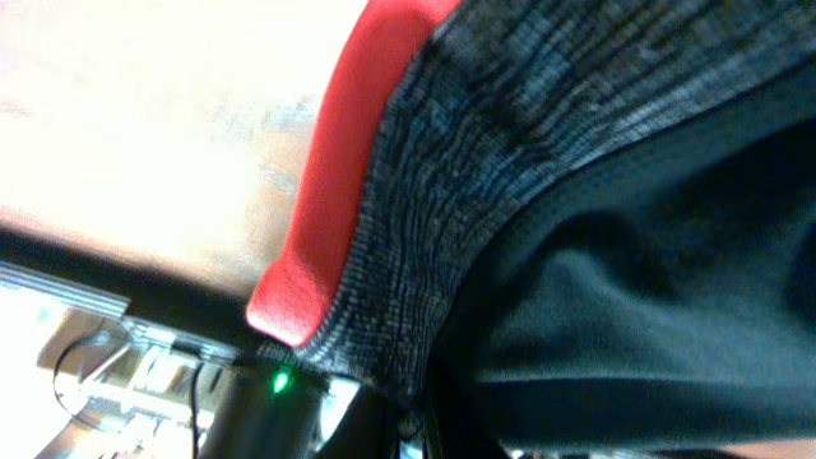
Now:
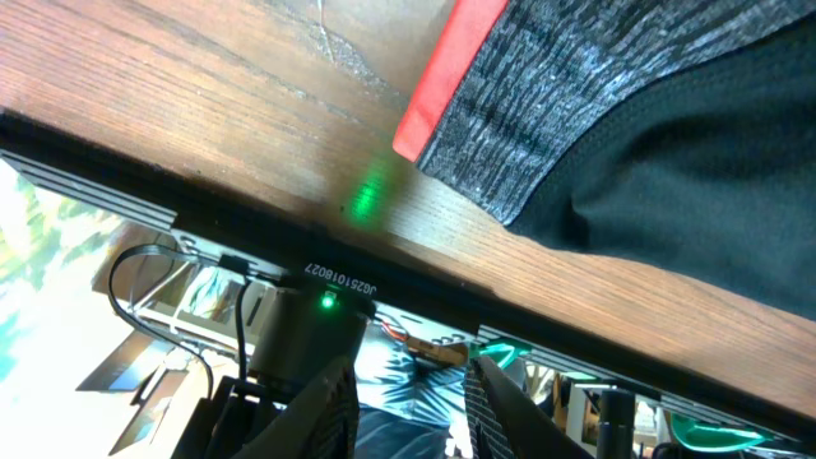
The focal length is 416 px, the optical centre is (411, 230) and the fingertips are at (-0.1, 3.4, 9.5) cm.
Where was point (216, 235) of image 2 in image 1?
[168, 322]
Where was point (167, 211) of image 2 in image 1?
[119, 298]
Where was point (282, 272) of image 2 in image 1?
[235, 355]
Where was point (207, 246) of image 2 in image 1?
[158, 334]
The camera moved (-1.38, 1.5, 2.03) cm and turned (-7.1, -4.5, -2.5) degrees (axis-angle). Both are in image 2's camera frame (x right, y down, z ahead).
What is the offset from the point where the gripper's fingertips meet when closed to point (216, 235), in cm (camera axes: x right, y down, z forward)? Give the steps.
Match in image 1: (168, 322)
Lens distortion: small
Without the rotation = (168, 322) rotated by (7.1, 4.5, 2.5) degrees = (211, 257)
Disparity in y = 257 - 235 = 22 px
Pixels from centre = 257 - 230 = 27 px
Depth = (focal length * move down - pixels from centre * move ahead) / disparity = (416 * 1.5 - 27 * 2.03) / 22 = (624 - 54.81) / 22 = 569.19 / 22 = 25.9 cm
Right of the camera ≈ -12.3 cm
Down from the camera ≈ 0.3 cm
Offset = (right, down, depth) - fingertips = (-12.3, 0.3, 25.9) - (-0.1, 3.4, 9.5) = (-12.2, -3.1, 16.4) cm
Between the fingers? no
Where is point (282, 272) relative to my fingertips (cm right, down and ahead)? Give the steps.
Match in image 1: (235, 355)
Lens distortion: small
Without the rotation = (235, 355) rotated by (7.1, 4.5, 2.5) degrees = (273, 291)
Disparity in y = 291 - 272 = 19 px
Pixels from centre = 291 - 230 = 61 px
Depth = (focal length * move down - pixels from centre * move ahead) / disparity = (416 * 1.5 - 61 * 2.03) / 19 = (624 - 123.83) / 19 = 500.17 / 19 = 26.3 cm
Right of the camera = (x - centre x) * depth / focal length = (282 - 411) * 26.3 / 416 = -8.2 cm
Down from the camera = (y - centre y) * depth / focal length = (272 - 230) * 26.3 / 416 = 2.7 cm
Offset = (right, down, depth) - fingertips = (-8.2, 2.7, 26.3) - (-0.1, 3.4, 9.5) = (-8.1, -0.7, 16.8) cm
Between the fingers? no
